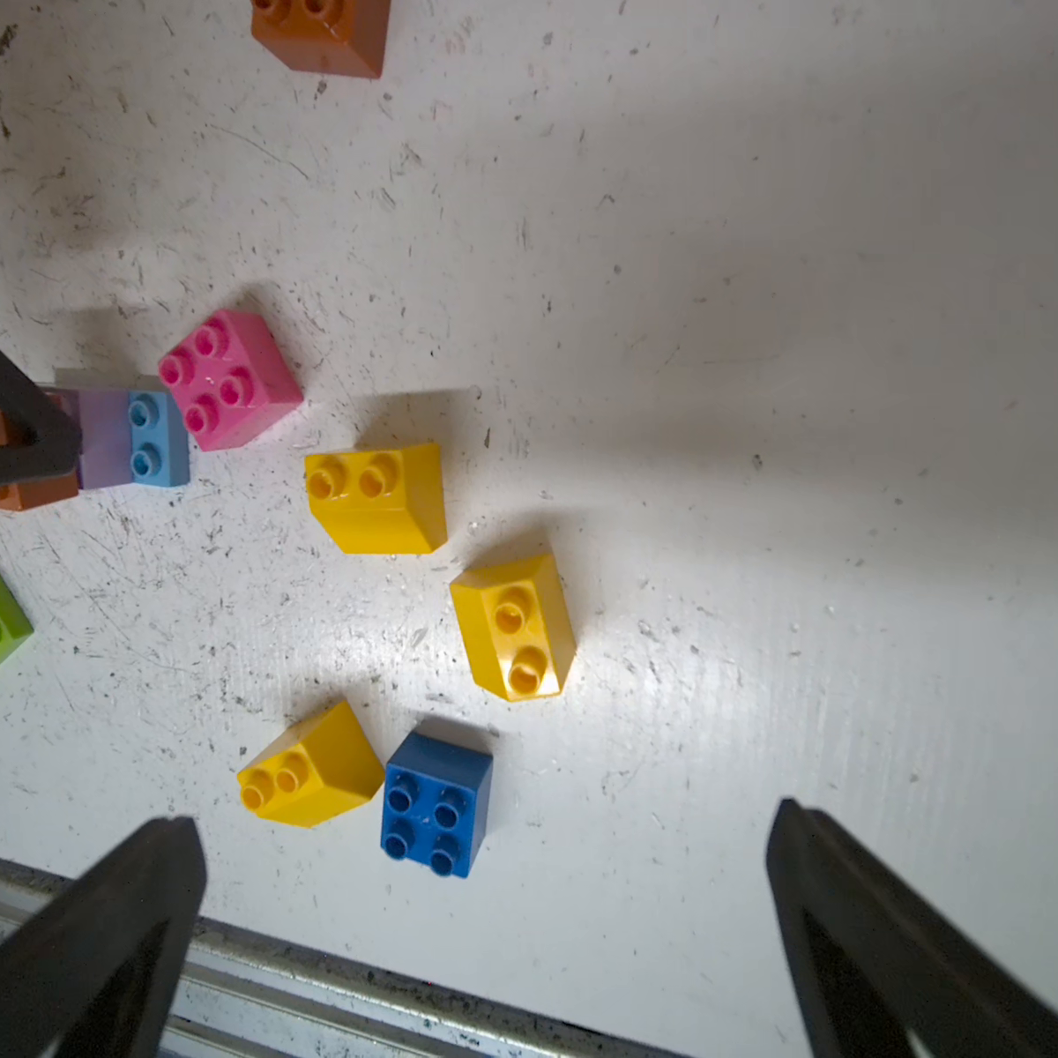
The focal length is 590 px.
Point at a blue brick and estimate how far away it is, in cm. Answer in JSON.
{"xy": [435, 773], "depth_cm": 19.1}
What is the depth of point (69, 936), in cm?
7.3
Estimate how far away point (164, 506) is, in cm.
22.6
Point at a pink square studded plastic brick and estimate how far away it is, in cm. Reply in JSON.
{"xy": [228, 380], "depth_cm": 18.3}
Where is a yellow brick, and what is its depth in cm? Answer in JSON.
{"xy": [316, 773], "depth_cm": 19.0}
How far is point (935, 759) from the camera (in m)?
0.166
